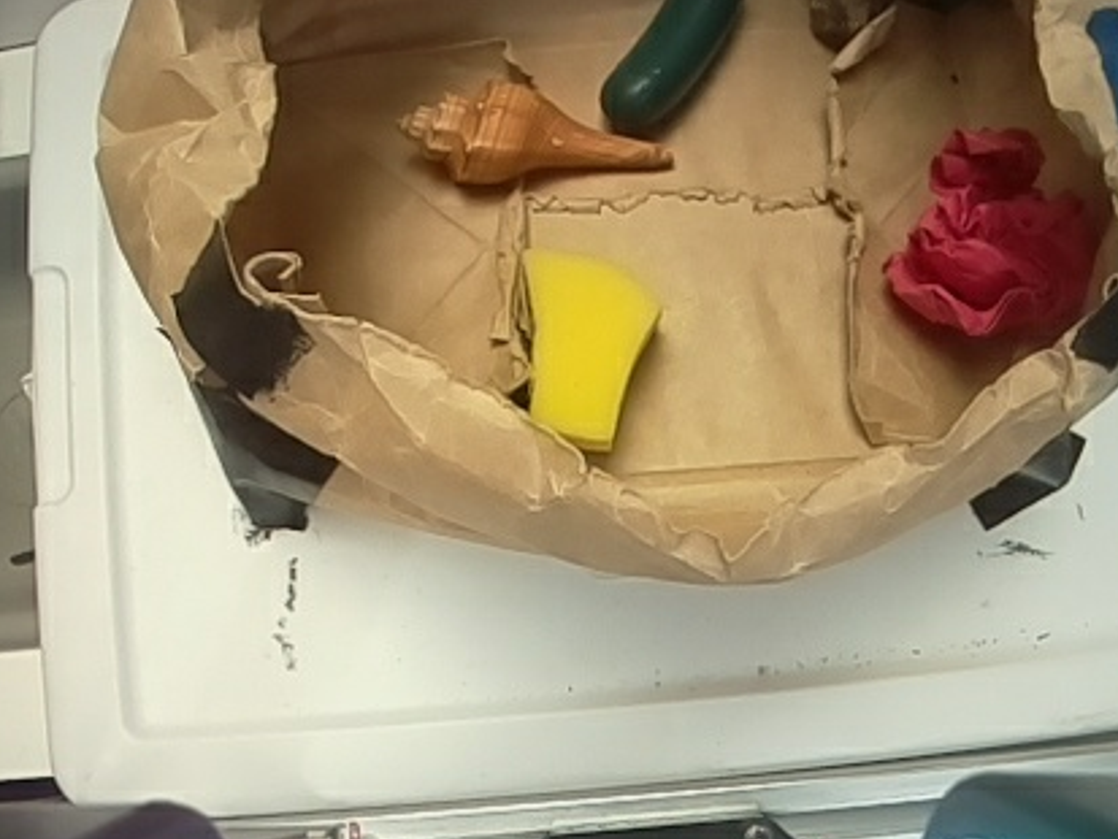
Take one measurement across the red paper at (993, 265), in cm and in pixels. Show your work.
Physical span ≈ 5.8 cm
Edge pixels: (961, 337), (1043, 154)
Span in pixels = √((1043 - 961)² + (337 - 154)²) = 201 px
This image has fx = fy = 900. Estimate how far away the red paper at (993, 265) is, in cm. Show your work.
Distance = focal length × physical span / span in pixels = 900 × 5.8 / 201 = 26.0 cm
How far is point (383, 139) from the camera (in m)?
0.30
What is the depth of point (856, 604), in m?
0.28
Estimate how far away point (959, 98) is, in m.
0.29
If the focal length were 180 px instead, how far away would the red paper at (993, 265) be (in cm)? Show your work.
Distance = focal length × physical span / span in pixels = 180 × 5.8 / 201 = 5.2 cm
